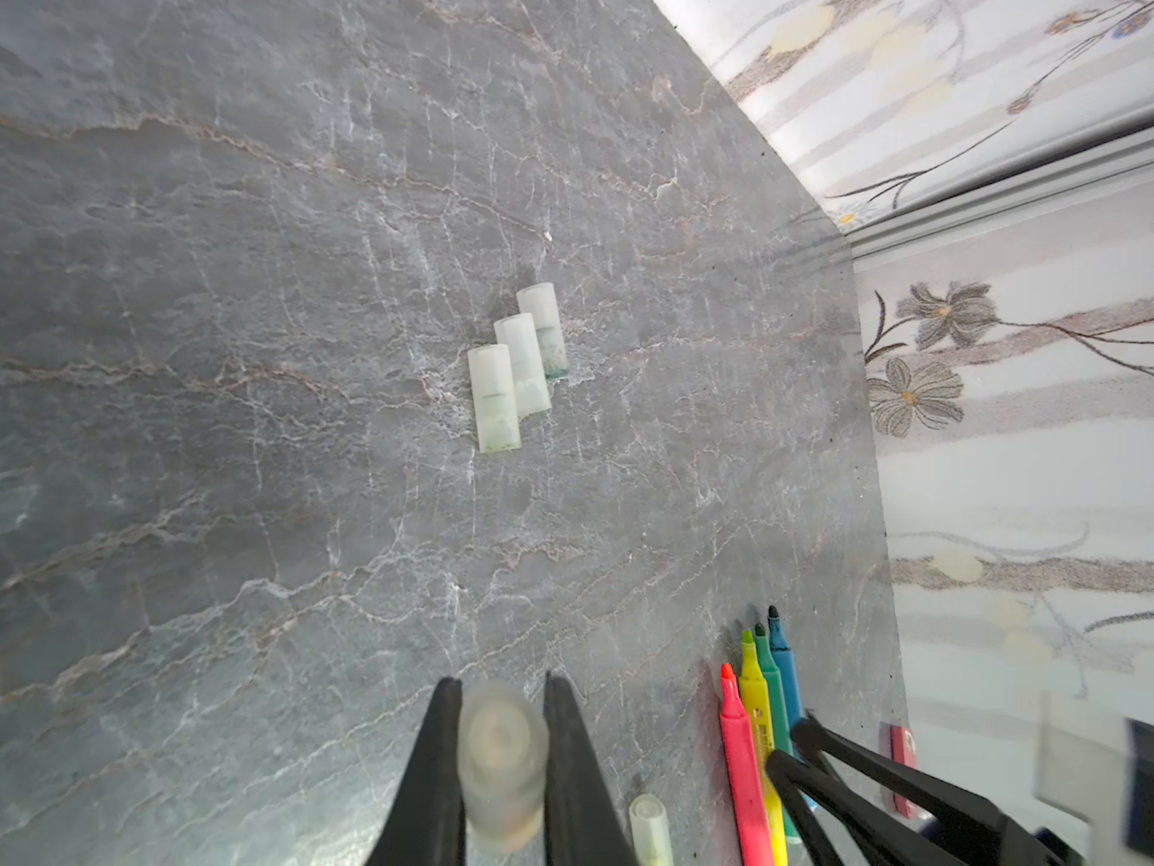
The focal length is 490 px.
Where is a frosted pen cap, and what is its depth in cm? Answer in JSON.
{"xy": [535, 296], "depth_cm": 19.7}
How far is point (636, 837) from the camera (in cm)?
20.9
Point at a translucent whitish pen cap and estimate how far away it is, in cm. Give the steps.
Pixel: (501, 760)
Opposite edges: (457, 765), (544, 771)
Size in pixels = sqrt((544 - 457)^2 + (771 - 765)^2) = 87 px
Real size: about 1.3 cm
Depth = focal length * real size / size in pixels = 490 * 1.3 / 87 = 7.3 cm
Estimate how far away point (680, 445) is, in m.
0.281
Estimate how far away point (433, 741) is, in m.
0.072
